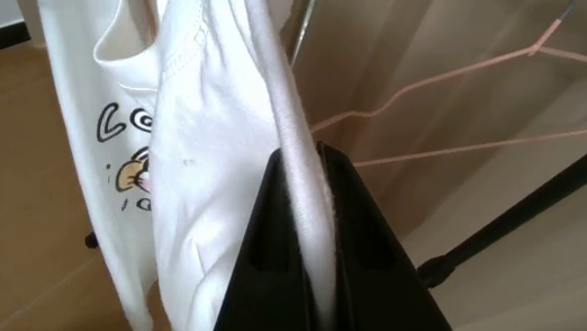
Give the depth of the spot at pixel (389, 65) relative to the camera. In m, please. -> Looks like 0.60 m.
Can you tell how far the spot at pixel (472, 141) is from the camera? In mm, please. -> It's about 596 mm away.
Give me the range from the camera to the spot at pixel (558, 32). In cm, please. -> Close to 44 cm.
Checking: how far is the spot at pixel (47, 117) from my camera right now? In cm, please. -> Roughly 126 cm.
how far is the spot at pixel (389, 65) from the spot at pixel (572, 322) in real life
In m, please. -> About 0.61 m, straight-line.
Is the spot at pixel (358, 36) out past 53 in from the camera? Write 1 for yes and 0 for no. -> 0
